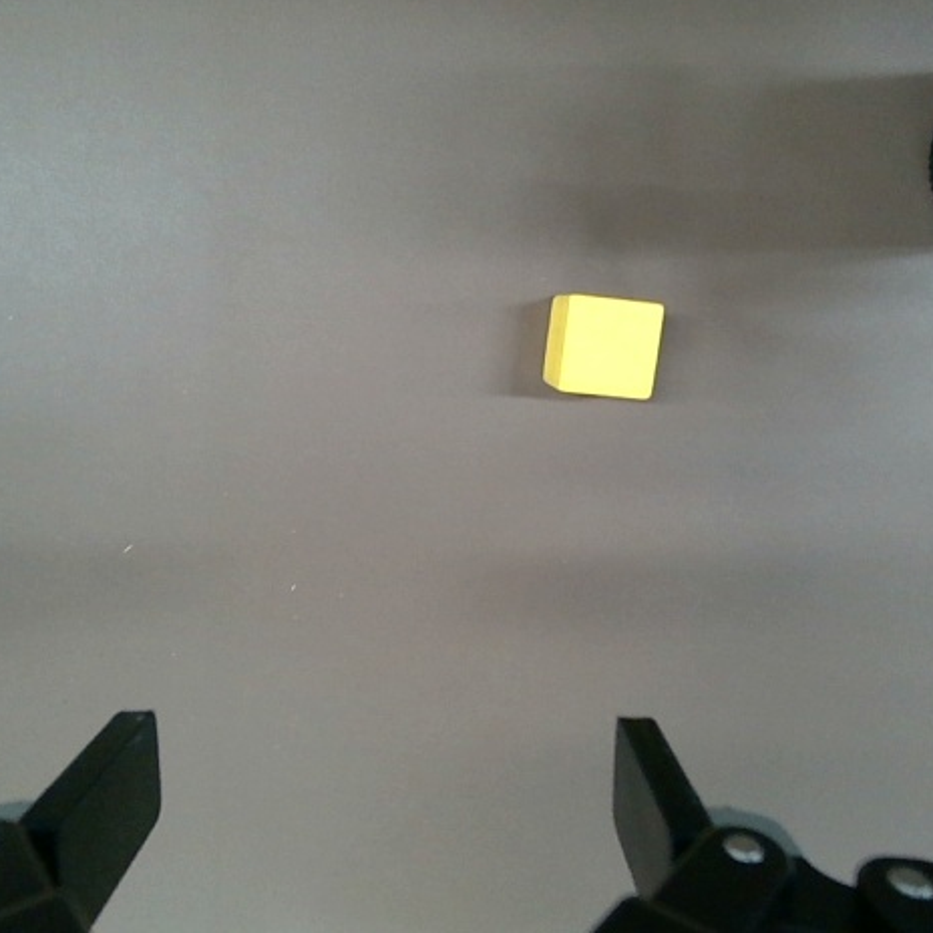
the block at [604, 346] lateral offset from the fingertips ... 0.094 metres right
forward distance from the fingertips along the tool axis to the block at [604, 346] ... 0.244 metres
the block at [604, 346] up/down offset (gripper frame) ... 0.086 metres up
